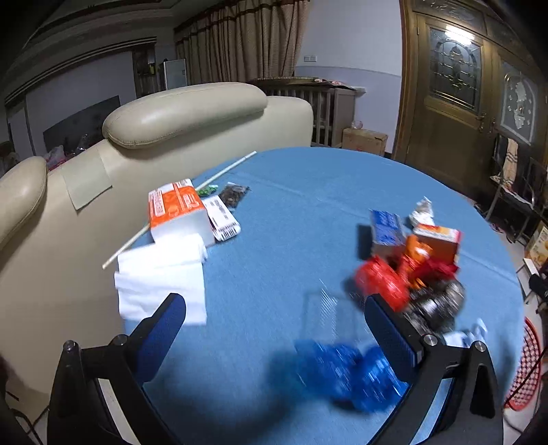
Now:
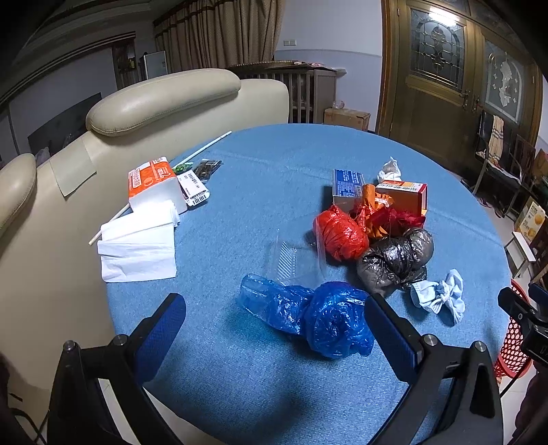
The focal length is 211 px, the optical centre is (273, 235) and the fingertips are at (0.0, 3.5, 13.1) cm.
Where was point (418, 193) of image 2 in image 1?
[455, 243]
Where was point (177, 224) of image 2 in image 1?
[205, 260]
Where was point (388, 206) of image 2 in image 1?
[428, 258]
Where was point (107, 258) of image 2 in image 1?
[125, 292]
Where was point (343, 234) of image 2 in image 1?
[387, 290]
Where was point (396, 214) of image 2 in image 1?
[433, 265]
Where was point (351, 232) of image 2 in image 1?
[395, 289]
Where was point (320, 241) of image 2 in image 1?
[365, 296]
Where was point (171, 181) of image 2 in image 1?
[199, 213]
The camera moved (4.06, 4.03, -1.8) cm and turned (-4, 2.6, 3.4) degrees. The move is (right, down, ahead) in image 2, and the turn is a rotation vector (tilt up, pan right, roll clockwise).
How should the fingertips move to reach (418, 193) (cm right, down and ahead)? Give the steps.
Match in image 1: (455, 243)
Lens distortion: too large to triangulate
Estimated depth ~ 24.3 cm
Right of the camera ~ 20.5 cm
Down from the camera ~ -5.9 cm
Offset = (right, down, depth) - fingertips = (20.5, -5.9, 24.3) - (0.0, 3.5, 13.1) = (20.5, -9.4, 11.2) cm
Between the fingers? no
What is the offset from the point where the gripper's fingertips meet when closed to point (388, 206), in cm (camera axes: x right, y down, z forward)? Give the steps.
Match in image 1: (428, 258)
Lens distortion: too large to triangulate
Estimated depth ~ 25.2 cm
Right of the camera ~ 15.6 cm
Down from the camera ~ -3.9 cm
Offset = (right, down, depth) - fingertips = (15.6, -3.9, 25.2) - (0.0, 3.5, 13.1) = (15.6, -7.4, 12.1) cm
Between the fingers? no
